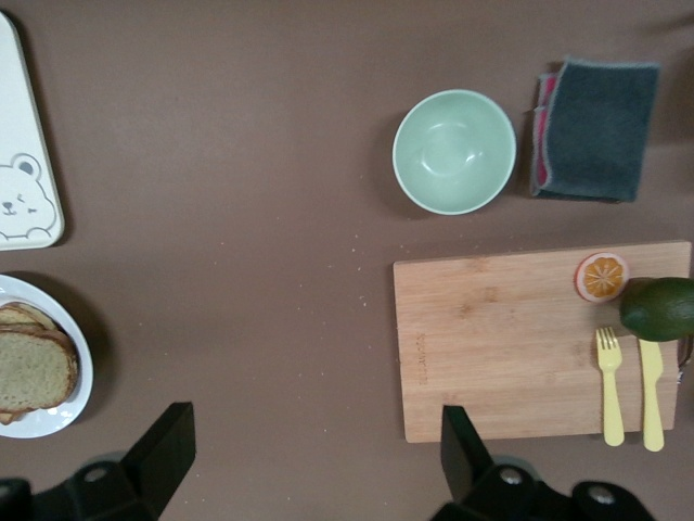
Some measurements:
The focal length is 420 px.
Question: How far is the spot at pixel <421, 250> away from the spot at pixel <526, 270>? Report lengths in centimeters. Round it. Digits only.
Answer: 12

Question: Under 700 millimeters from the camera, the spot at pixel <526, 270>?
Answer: yes

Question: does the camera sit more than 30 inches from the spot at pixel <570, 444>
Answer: no

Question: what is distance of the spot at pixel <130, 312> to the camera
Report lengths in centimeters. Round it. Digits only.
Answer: 53

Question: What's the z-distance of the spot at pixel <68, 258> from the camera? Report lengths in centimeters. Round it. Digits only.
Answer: 52

